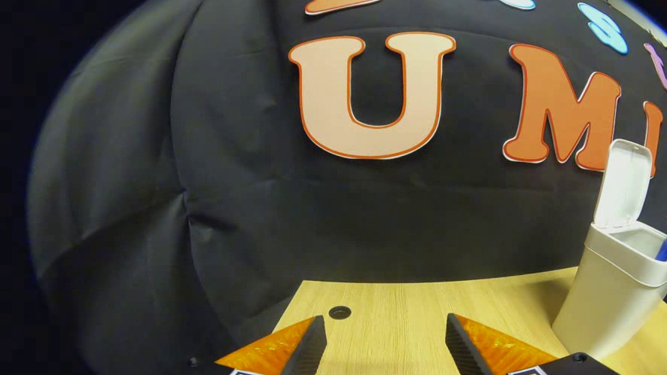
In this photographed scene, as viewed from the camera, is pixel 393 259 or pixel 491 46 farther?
pixel 393 259

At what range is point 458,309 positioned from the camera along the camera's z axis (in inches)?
17.32

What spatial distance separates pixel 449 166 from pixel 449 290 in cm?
37.5

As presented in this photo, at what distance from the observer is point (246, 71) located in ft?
1.447

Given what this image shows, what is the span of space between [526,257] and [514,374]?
1.781 ft

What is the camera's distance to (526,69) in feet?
1.000

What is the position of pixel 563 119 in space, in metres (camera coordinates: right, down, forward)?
(0.451, -0.187, 0.308)

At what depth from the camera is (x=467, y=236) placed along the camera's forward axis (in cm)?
43.5

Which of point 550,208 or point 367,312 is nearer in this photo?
point 550,208

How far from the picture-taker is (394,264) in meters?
0.513

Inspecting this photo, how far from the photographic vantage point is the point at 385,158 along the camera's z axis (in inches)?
17.33

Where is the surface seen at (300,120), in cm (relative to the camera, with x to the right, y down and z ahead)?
(-7.0, -15.4, 46.9)

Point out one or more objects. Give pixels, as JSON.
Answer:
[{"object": "bin", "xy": [616, 294]}]

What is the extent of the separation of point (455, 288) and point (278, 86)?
27.29 inches

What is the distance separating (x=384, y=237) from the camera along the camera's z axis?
49.6 cm

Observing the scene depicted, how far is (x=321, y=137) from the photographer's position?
467mm

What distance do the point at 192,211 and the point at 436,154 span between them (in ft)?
1.706
